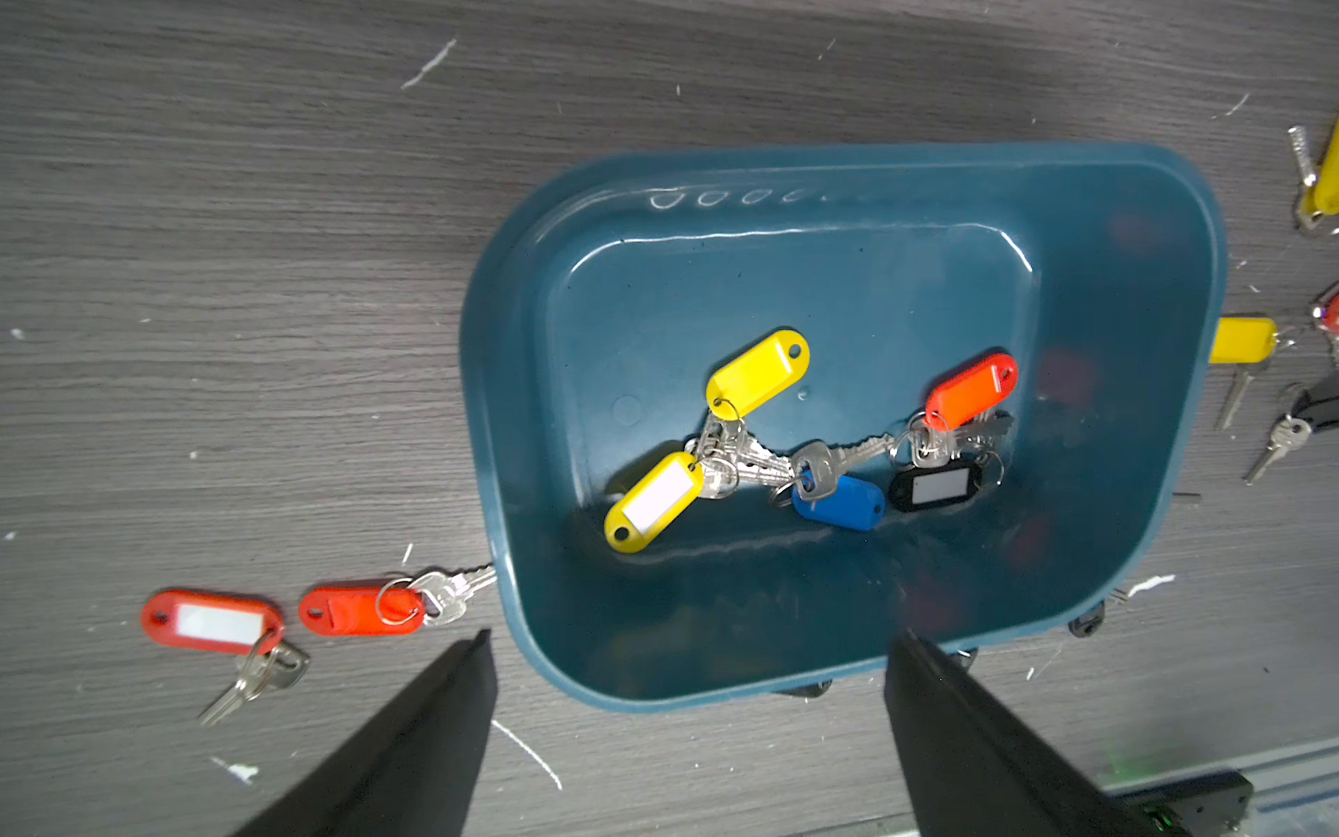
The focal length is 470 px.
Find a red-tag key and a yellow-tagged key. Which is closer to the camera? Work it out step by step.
Red-tag key: at (983, 385), depth ≈ 21.6 cm
Yellow-tagged key: at (769, 367), depth ≈ 19.5 cm
Comparison: 19.5 < 21.6
Closer: yellow-tagged key
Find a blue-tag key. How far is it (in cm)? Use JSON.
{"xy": [853, 510], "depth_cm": 21.9}
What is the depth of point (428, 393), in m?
0.18
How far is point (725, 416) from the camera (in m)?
0.20
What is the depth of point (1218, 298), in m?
0.15
